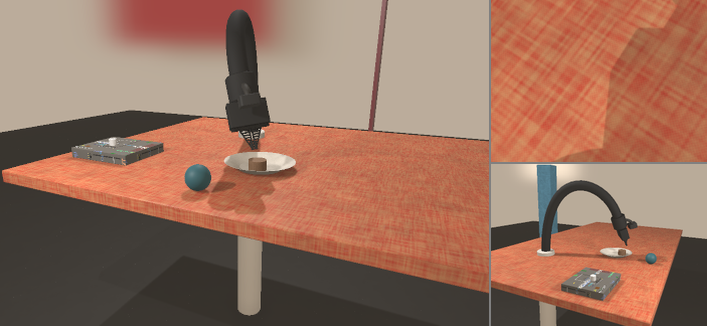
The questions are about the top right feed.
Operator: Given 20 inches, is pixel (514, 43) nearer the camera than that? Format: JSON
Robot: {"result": true}
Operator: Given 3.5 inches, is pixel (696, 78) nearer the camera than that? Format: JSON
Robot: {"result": false}
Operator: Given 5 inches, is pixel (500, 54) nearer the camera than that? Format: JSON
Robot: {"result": false}
